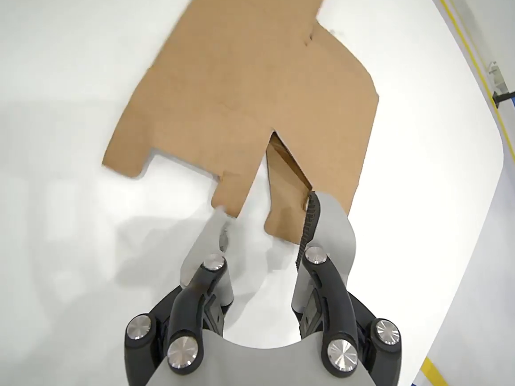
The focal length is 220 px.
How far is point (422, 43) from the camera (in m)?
0.26
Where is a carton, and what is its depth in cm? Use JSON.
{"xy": [248, 90], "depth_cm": 15.0}
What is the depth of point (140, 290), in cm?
11.9
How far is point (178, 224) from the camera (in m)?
0.13
